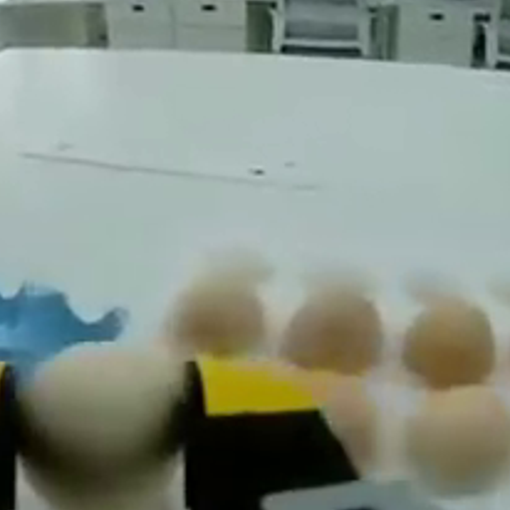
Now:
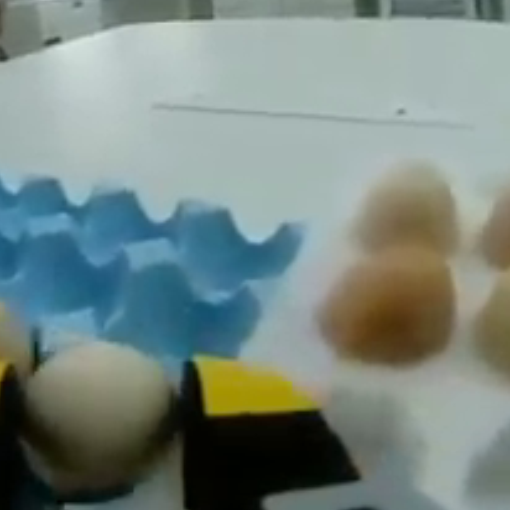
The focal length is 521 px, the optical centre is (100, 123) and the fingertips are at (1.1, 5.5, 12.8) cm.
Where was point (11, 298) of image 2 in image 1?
out of view
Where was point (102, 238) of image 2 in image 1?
out of view
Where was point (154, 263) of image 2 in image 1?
out of view
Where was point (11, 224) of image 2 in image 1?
out of view
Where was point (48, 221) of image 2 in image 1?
out of view
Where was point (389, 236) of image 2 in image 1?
[229, 321]
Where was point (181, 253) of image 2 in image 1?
[19, 334]
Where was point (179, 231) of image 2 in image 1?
[21, 311]
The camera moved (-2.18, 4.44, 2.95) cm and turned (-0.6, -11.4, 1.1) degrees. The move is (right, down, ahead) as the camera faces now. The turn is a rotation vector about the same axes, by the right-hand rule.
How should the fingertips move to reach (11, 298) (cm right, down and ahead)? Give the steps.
In image 1: out of view, so can't triangulate
Depth by eye ~ 18.5 cm
Right of the camera ~ -3.4 cm
Down from the camera ~ 6.5 cm
From the fingertips = (right, down, depth) - fingertips = (-3.4, 6.5, 18.5) - (1.1, 5.5, 12.8) = (-4.5, 1.0, 5.7) cm
Is that point where the fingertips would close? no
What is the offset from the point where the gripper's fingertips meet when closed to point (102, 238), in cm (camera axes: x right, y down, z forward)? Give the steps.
In image 1: out of view, so can't triangulate
Depth by eye ~ 22.7 cm
Right of the camera = (x - centre x) * depth / focal length = (102 - 100) * 22.7 / 521 = 0.1 cm
Down from the camera = (y - centre y) * depth / focal length = (238 - 123) * 22.7 / 521 = 5.0 cm
From the fingertips = (right, down, depth) - fingertips = (0.1, 5.0, 22.7) - (1.1, 5.5, 12.8) = (-1.0, -0.5, 9.9) cm
Is that point where the fingertips would close? no
